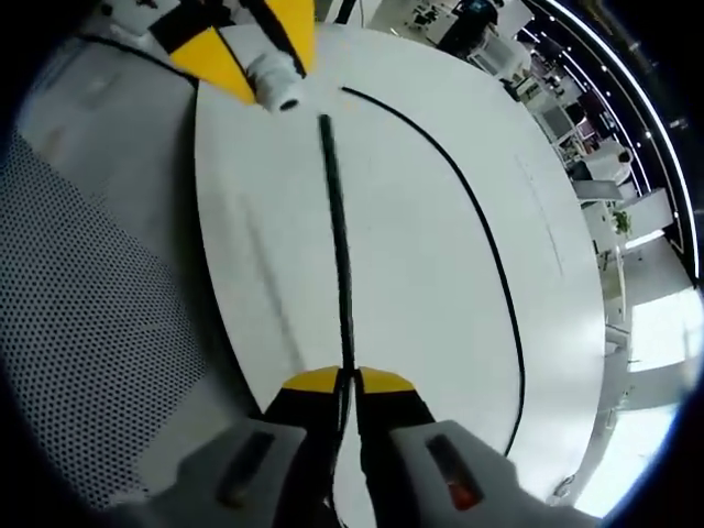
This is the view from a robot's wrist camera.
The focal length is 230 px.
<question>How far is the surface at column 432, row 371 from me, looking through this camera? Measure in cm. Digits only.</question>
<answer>19.8</answer>
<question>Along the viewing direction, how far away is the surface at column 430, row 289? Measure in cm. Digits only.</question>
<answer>21.5</answer>
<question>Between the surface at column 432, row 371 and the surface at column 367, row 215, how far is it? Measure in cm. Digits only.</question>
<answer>16.1</answer>
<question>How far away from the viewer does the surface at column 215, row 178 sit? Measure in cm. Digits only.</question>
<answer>17.0</answer>
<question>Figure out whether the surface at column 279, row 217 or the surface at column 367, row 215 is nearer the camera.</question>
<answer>surface at column 279, row 217</answer>
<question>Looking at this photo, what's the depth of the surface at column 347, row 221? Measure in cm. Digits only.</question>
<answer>20.2</answer>
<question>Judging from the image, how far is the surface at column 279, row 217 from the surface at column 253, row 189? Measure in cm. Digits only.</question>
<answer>3.6</answer>
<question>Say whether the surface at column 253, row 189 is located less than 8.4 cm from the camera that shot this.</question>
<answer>No.</answer>
